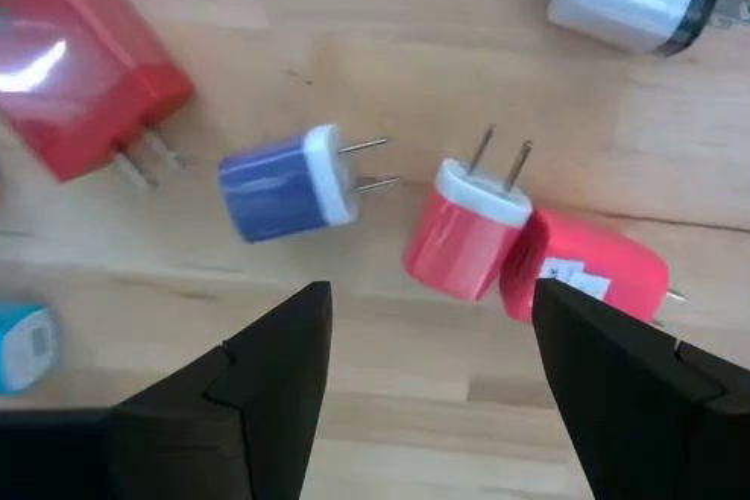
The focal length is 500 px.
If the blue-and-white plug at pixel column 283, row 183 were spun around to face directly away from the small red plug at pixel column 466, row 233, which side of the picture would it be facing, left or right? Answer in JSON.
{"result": "left"}
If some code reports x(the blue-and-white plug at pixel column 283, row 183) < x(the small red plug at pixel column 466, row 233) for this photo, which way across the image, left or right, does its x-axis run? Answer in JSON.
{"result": "right"}
